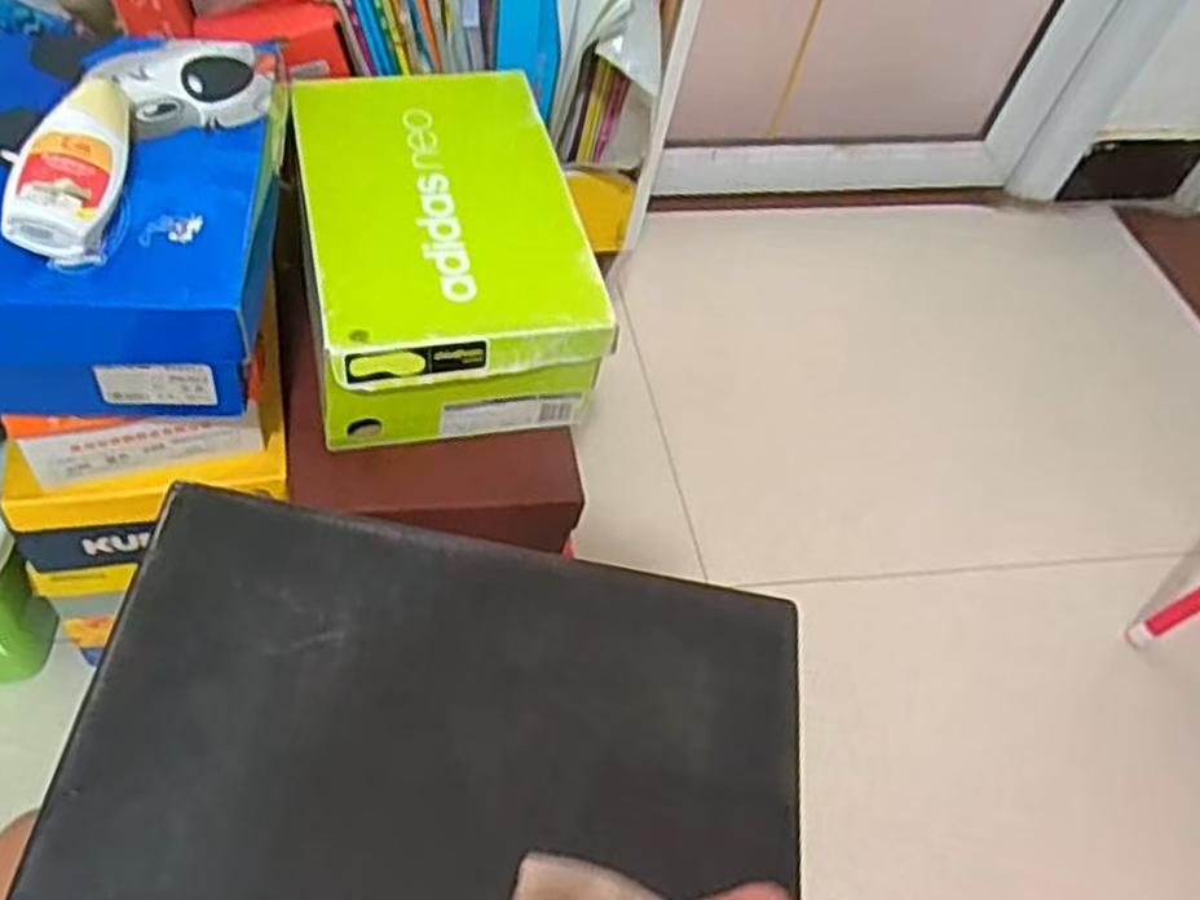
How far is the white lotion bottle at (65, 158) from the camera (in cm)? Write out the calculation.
Edge pixels: (105, 76), (34, 255)
Actual size ≈ 11.6 cm
Size in pixels = sqrt((105 - 34)^2 + (255 - 76)^2) = 193 px
Focal length ≈ 960 px
Depth = focal length * actual size / size in pixels = 960 * 11.6 / 193 = 57.7 cm
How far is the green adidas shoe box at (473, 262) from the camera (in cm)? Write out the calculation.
Edge pixels: (454, 74), (454, 439)
Actual size ≈ 27.6 cm
Size in pixels = 439 - 74 = 365 px
Depth = focal length * actual size / size in pixels = 960 * 27.6 / 365 = 72.6 cm
